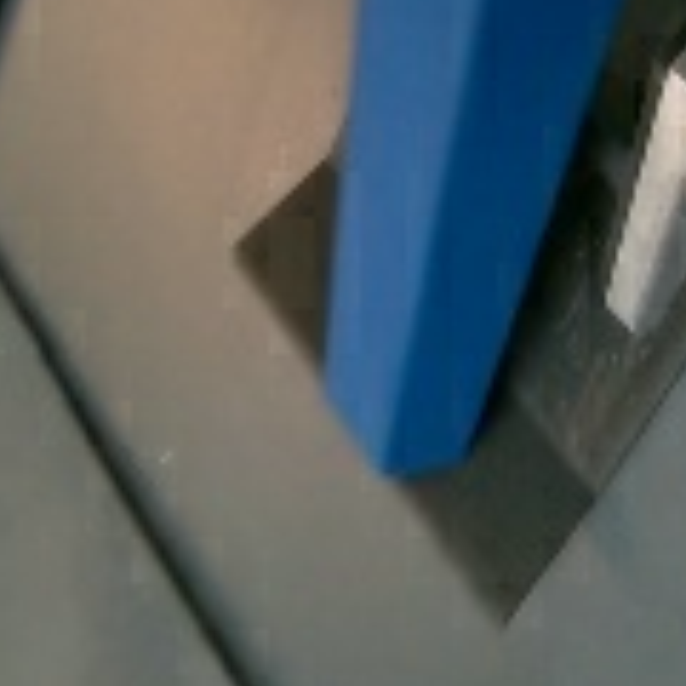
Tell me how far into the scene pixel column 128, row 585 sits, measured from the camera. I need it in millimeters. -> 368 mm.
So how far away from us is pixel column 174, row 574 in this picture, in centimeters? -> 37 cm.
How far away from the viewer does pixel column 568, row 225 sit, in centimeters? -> 25 cm.
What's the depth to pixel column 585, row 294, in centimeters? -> 25 cm.
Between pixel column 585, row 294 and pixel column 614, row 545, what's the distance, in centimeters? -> 6 cm.
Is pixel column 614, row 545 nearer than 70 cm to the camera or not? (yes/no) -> Yes.
